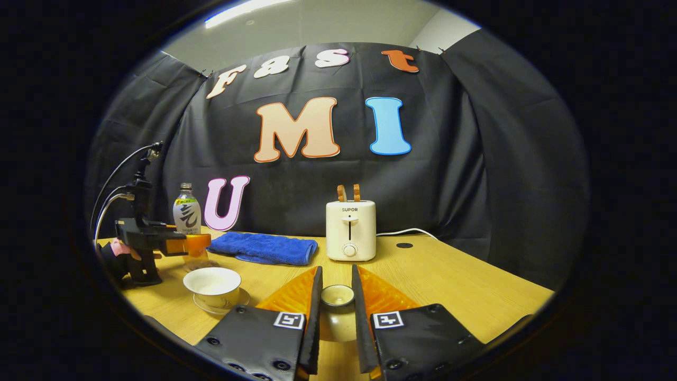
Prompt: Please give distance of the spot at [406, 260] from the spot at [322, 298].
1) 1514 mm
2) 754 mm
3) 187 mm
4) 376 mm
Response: 4

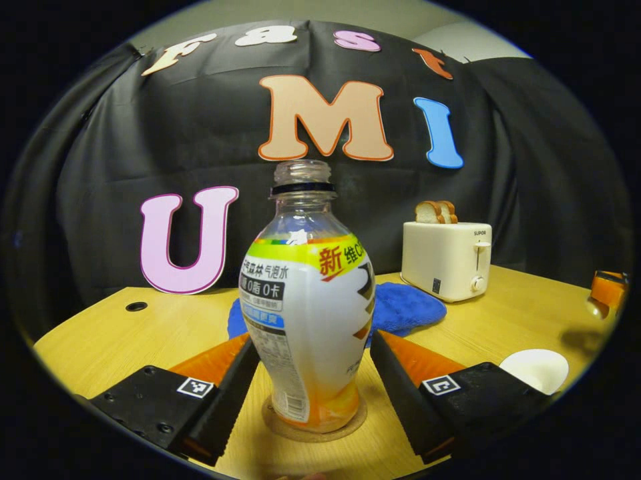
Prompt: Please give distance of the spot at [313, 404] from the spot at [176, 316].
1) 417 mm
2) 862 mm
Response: 1

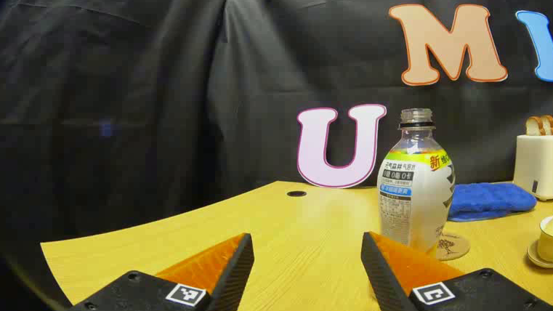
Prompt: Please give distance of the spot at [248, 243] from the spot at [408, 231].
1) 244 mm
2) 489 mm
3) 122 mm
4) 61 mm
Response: 3

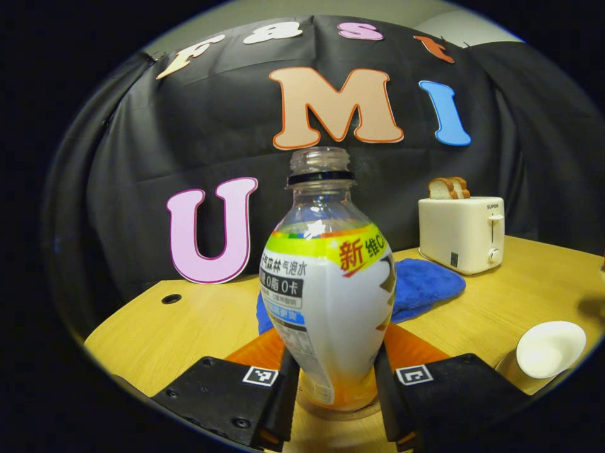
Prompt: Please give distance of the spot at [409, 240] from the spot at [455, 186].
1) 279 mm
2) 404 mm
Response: 1

